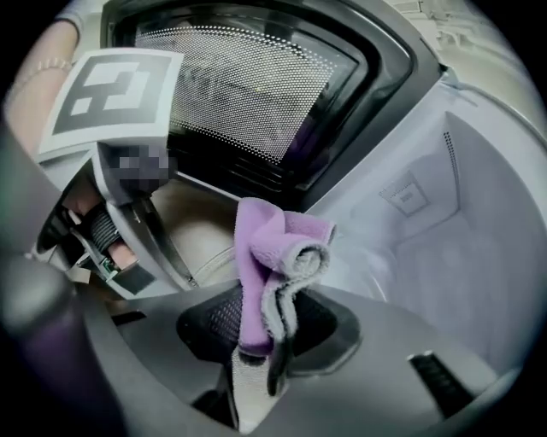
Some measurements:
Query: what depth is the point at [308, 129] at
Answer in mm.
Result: Close to 102 mm.
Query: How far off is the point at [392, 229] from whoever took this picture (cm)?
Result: Estimated at 21.0 cm.
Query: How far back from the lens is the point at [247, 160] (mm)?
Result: Somewhere near 139 mm.
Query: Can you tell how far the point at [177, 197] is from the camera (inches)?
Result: I'd say 6.1 in.
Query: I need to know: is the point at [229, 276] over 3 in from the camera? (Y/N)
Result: Y.
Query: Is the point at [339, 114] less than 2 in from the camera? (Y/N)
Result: N.
